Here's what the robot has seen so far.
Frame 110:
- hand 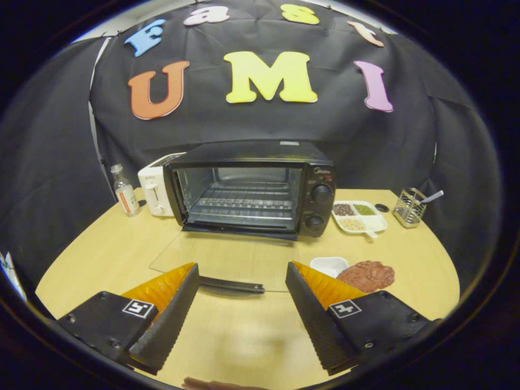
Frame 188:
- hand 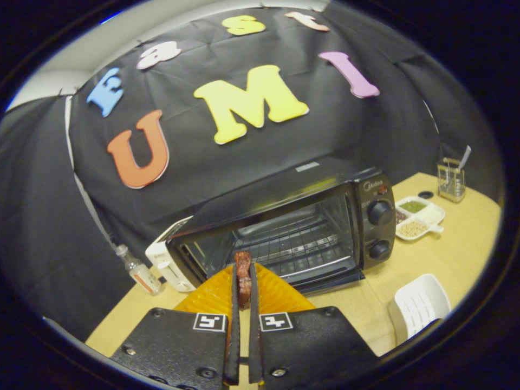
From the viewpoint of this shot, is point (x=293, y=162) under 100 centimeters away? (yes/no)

yes

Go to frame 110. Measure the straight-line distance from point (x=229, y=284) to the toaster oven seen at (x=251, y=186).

36.2 centimeters

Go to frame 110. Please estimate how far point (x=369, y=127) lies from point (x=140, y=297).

83.3 centimeters

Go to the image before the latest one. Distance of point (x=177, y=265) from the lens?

30.0 centimeters

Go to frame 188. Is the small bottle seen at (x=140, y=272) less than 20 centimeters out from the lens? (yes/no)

no

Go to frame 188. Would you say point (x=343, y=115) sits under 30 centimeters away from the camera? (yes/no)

no

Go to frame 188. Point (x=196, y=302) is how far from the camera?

7.5 centimeters

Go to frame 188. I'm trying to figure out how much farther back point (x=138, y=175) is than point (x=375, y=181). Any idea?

36.0 centimeters

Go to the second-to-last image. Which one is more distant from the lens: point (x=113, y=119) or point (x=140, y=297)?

point (x=113, y=119)

